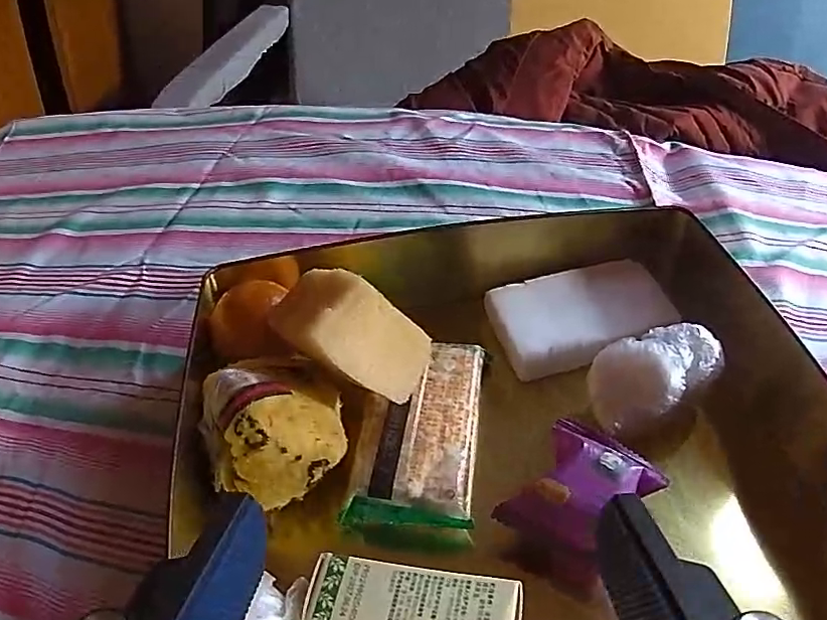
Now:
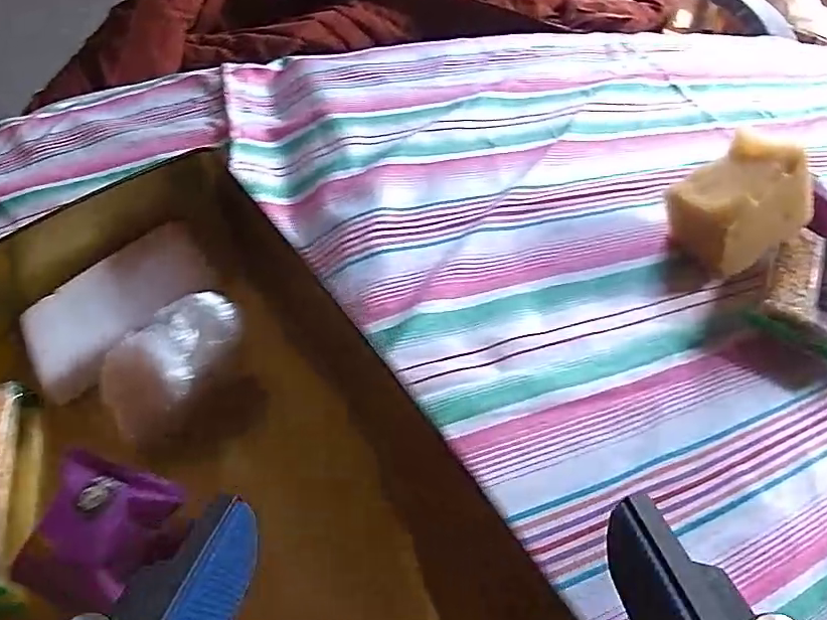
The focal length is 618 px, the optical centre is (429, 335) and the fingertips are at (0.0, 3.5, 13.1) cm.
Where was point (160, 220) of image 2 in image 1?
[620, 255]
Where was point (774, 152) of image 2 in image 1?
out of view
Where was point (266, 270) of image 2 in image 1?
[717, 321]
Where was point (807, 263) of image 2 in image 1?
out of view
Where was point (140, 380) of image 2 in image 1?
[641, 381]
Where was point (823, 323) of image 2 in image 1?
out of view
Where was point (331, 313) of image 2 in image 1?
[806, 371]
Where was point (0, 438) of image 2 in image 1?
[472, 391]
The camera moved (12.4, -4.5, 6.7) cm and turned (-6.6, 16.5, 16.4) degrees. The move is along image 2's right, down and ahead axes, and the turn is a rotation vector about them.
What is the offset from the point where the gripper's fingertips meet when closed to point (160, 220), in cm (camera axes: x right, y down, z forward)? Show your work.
Match in image 1: (620, 255)
Lens distortion: too large to triangulate
Estimated depth ~ 28.5 cm
Right of the camera ~ -13.5 cm
Down from the camera ~ -5.7 cm
From the fingertips = (right, down, depth) - fingertips = (-13.5, -5.7, 28.5) - (0.0, 3.5, 13.1) = (-13.5, -9.2, 15.4) cm
If I closed now, would that point be between the fingertips? no
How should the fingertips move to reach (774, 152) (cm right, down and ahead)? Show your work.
Match in image 1: out of view, so can't triangulate
Estimated depth ~ 27.7 cm
Right of the camera ~ 18.0 cm
Down from the camera ~ -9.6 cm
From the fingertips = (right, down, depth) - fingertips = (18.0, -9.6, 27.7) - (0.0, 3.5, 13.1) = (18.0, -13.1, 14.6) cm
If I closed now, would that point be between the fingertips? no
